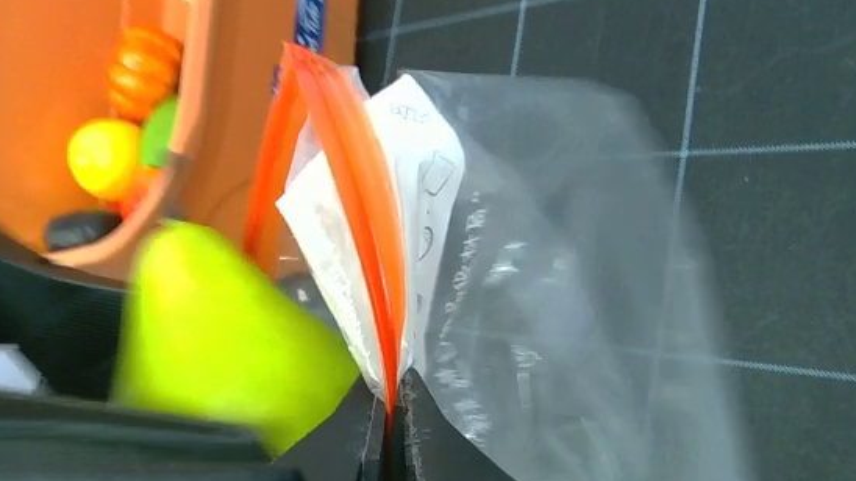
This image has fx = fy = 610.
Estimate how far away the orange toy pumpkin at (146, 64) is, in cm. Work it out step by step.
True size ≈ 7.7 cm
Edges: (129, 118), (158, 30)
Apparent size = sqrt((158 - 129)^2 + (118 - 30)^2) = 93 px
Distance from the camera = focal length * true size / apparent size = 610 * 7.7 / 93 = 50.5 cm
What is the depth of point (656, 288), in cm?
32.2
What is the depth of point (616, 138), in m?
0.346
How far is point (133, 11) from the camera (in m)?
0.562
